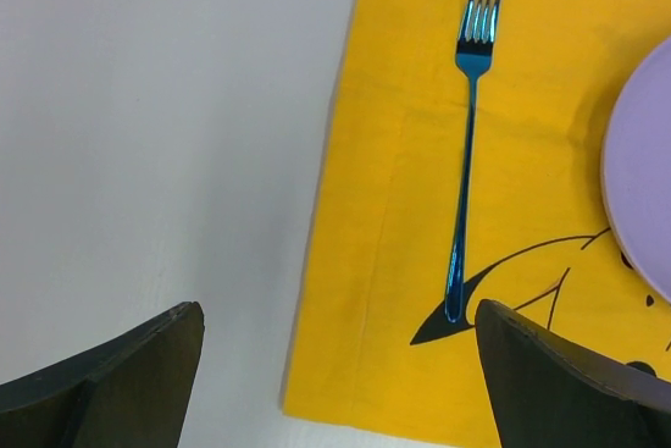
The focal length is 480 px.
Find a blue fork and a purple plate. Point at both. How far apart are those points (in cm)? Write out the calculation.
Blue fork: at (481, 15), depth ≈ 30.5 cm
Purple plate: at (660, 161), depth ≈ 30.5 cm
Offset in the image plane ≈ 15.0 cm
Depth offset = 30.5 - 30.5 = 0.0 cm
Distance = √(offset in the image plane² + depth offset²) = √(15.0² + 0.0²) = 15.0 cm
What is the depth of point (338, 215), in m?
0.298
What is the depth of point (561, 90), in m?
0.307
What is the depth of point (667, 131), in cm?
30.4
